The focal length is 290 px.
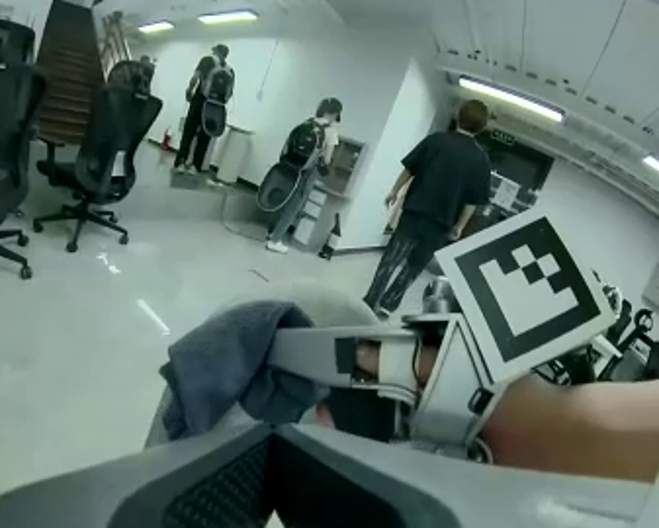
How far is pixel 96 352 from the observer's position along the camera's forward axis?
2.926 ft

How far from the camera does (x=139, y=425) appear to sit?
75.0 cm

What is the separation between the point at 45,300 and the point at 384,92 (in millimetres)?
3407

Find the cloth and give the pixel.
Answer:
(221, 368)

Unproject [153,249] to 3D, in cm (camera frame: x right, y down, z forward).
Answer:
(-120.3, -11.5, 180.9)

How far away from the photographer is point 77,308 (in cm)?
102.0

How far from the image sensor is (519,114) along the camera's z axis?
373.2 centimetres

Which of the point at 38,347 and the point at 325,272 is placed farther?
the point at 325,272

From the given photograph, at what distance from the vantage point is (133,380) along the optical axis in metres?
0.886

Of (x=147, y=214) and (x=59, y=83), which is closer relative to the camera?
(x=147, y=214)

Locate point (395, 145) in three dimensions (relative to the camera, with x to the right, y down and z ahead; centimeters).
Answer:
(81.2, -139.4, 346.0)

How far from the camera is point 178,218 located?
8.319ft

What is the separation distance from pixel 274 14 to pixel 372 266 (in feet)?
12.302

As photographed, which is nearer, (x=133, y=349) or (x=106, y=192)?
(x=133, y=349)

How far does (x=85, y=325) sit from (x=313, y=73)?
11.758ft

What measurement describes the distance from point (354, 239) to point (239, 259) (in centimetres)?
180.2

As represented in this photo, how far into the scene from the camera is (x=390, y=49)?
9.559 feet

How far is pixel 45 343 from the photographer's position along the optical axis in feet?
2.565
